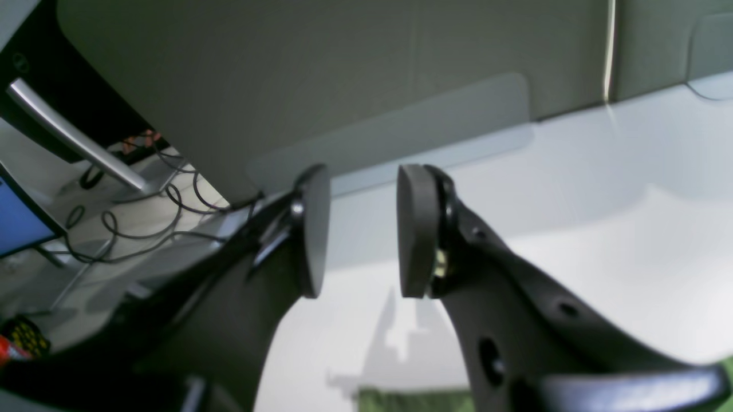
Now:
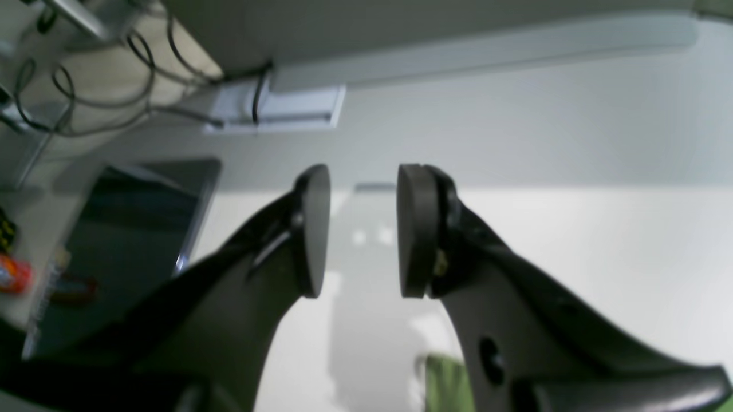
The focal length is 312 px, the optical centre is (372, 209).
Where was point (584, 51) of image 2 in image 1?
[465, 158]
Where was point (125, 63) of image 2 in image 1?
[161, 207]
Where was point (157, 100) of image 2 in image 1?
[180, 229]
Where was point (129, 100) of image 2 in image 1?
[160, 231]
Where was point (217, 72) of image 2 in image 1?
[226, 204]
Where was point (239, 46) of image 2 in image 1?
[241, 184]
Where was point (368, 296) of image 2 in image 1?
[322, 346]
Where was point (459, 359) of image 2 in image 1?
[385, 380]
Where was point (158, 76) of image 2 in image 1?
[183, 211]
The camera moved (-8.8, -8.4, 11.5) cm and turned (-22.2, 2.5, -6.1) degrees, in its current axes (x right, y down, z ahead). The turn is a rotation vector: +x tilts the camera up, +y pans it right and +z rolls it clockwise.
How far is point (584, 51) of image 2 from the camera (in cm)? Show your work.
Match in image 1: (465, 158)
Lens distortion: small
Without the rotation = (465, 158) rotated by (22.2, -2.5, 6.1) degrees = (475, 32)
Shift in x = 475 - 584 = -109 px
Pixels from centre = 475 - 372 = 103 px
Depth = (focal length * move right - pixels from centre * move ahead) / shift = (312 * (-8.8) - 103 * 11.5) / (-109) = (-2745.6 - 1184.5) / (-109) = -3930.1 / (-109) = 36.1 cm
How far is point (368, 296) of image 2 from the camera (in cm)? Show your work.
Match in image 1: (322, 346)
Lens distortion: small
Without the rotation = (322, 346) rotated by (22.2, -2.5, 6.1) degrees = (305, 212)
Shift in y = 212 - 296 = -84 px
Pixels from centre = 212 - 209 = 3 px
Depth = (focal length * move down - pixels from centre * move ahead) / shift = (312 * (-8.4) - 3 * 11.5) / (-84) = (-2620.8 - 34.5) / (-84) = -2655.3 / (-84) = 31.6 cm
